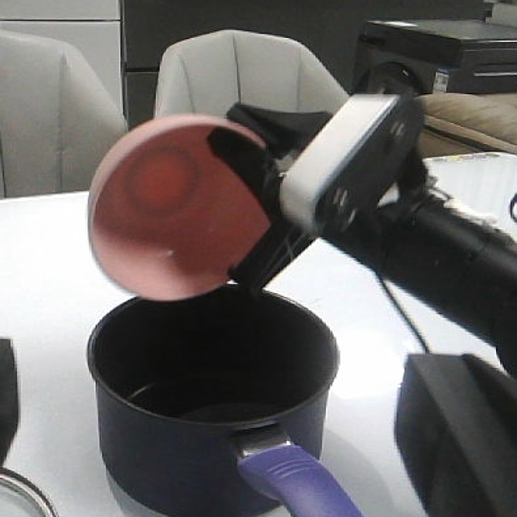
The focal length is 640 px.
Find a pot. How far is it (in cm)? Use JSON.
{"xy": [213, 381], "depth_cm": 52.9}
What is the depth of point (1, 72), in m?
1.321
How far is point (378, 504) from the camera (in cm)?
42.6
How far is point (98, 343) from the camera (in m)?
0.446
